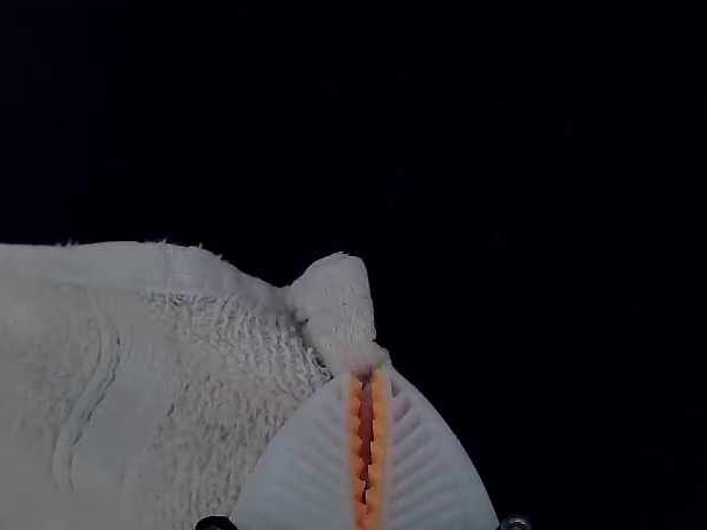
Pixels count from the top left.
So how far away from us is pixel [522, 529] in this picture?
About 9.7 cm

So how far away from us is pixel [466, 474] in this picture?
About 10.1 cm

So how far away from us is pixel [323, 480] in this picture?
About 10.1 cm

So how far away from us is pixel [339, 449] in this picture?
About 10.6 cm

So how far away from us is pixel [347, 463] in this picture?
About 10.4 cm

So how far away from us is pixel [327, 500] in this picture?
About 9.8 cm

